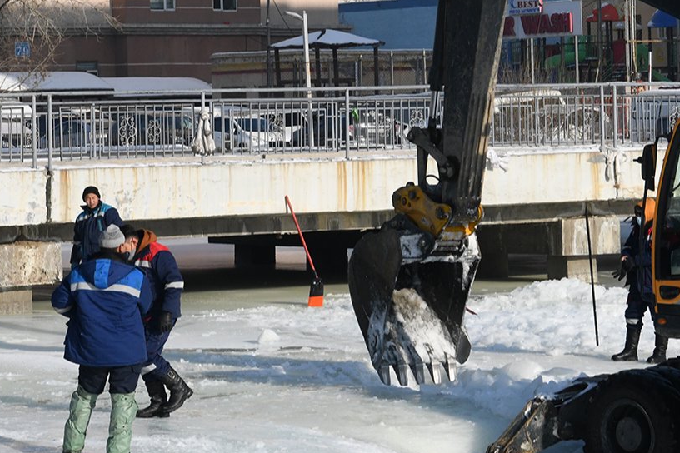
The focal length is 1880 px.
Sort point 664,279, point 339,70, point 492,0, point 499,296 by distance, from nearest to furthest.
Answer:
point 664,279
point 492,0
point 499,296
point 339,70

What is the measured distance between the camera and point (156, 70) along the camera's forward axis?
248 ft

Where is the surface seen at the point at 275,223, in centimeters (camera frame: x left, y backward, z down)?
(96, -2846, -5)

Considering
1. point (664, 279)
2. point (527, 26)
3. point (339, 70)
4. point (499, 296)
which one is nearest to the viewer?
point (664, 279)

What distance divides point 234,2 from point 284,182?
5075cm

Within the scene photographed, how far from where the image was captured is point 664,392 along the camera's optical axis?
1299 centimetres

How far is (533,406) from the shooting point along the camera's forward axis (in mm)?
13549

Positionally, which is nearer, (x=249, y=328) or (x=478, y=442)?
(x=478, y=442)

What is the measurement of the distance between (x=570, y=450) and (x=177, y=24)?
6346 centimetres

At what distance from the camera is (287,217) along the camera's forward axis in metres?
28.5

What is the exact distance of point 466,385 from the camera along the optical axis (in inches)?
638

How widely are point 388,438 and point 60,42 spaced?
54.6 m

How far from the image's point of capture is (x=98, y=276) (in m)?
12.1

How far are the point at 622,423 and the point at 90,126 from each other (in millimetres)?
15751

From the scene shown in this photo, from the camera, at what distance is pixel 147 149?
28.3m

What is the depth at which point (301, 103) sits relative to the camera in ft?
96.3

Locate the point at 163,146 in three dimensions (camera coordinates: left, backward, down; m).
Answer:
(2.62, -28.31, -1.19)

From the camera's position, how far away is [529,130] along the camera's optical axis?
30.3 metres

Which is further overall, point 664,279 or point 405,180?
point 405,180

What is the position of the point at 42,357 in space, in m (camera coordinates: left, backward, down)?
(3.31, -21.45, 1.46)

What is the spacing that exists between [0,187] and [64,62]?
1880 inches

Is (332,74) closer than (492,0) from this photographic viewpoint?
No

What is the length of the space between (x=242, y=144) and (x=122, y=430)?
16.2 meters
